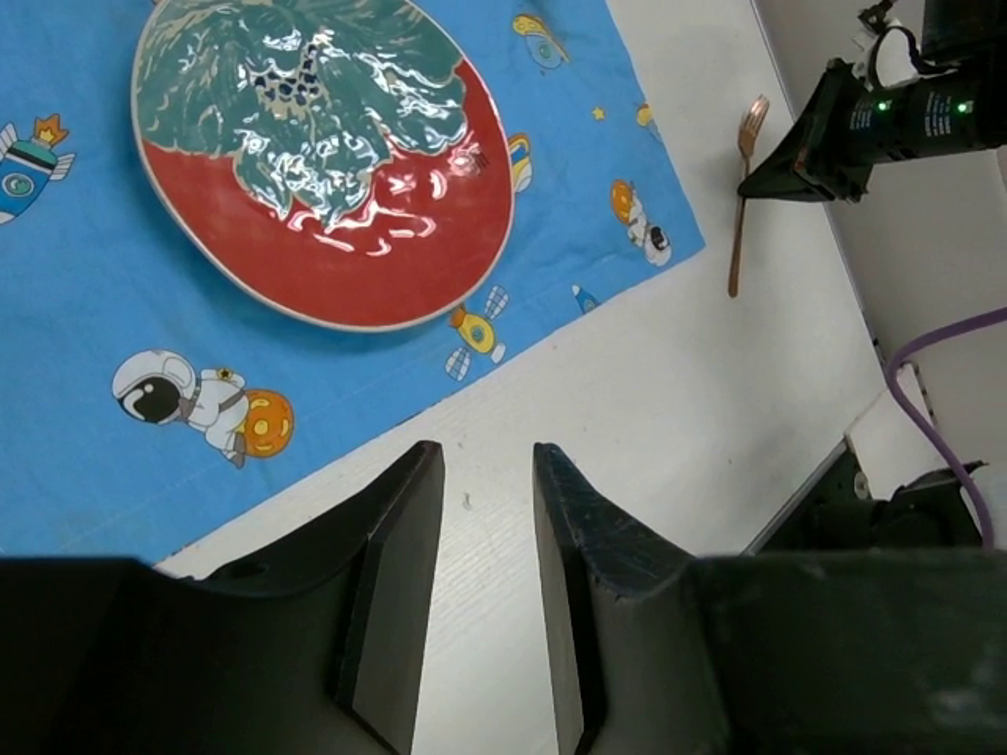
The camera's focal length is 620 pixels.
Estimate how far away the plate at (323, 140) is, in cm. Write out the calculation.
Actual size ≈ 21.1 cm
Edge pixels: (145, 165), (510, 165)
Size in pixels = 510 − 145 = 365 px
Distance from the camera = focal length × actual size / size in pixels = 620 × 21.1 / 365 = 35.8 cm
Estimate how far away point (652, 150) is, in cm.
52.2
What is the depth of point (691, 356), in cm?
52.5
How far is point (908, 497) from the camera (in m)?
0.495
